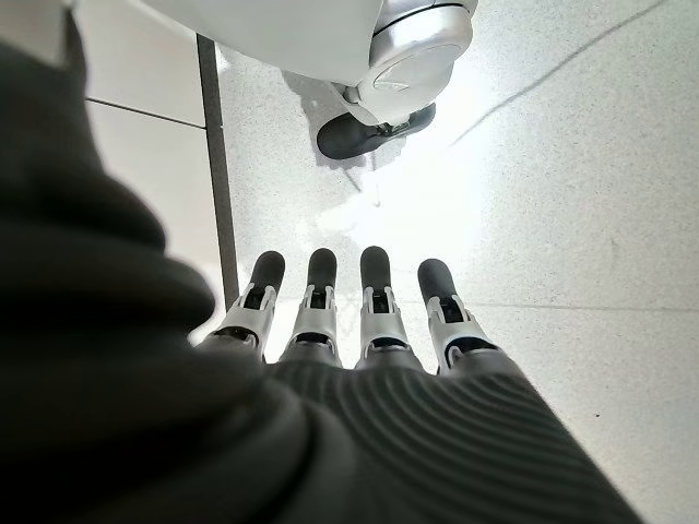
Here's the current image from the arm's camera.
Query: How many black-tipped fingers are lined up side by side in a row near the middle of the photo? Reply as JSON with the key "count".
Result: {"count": 4}
Query: Camera-to-surface at (625, 60) range (mm)?
Result: Approximately 441 millimetres
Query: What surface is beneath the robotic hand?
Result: A pale, speckled floor is beneath the robotic hand.
Query: Camera-to-surface at (449, 156) range (mm)?
Result: Approximately 525 millimetres
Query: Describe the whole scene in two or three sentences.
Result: A robotic hand with a ribbed black palm and black-tipped fingers hangs over a pale, speckled floor. A rounded white robot part is visible at the top, and bright light reflects off the glossy floor. A dark strip runs along the left side, with larger plain pale tiles beyond it.
Query: At what distance from the camera does the floor at (568, 165) appear (mm)?
Result: Approximately 496 millimetres
